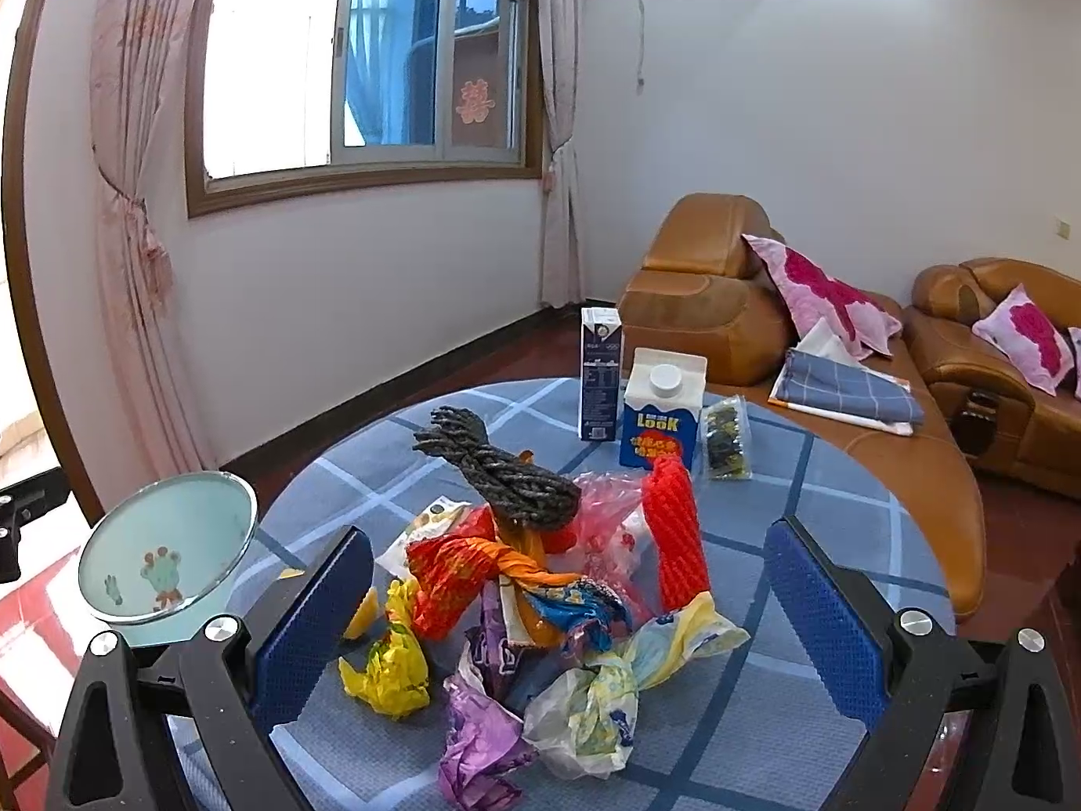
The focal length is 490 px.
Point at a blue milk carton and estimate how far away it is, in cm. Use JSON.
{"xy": [667, 382], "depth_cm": 43.4}
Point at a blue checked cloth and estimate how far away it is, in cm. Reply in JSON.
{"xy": [819, 382], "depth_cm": 109.8}
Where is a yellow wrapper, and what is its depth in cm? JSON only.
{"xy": [393, 683], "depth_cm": 20.8}
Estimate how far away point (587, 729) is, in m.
0.20
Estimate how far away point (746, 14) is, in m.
1.89
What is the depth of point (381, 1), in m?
1.33
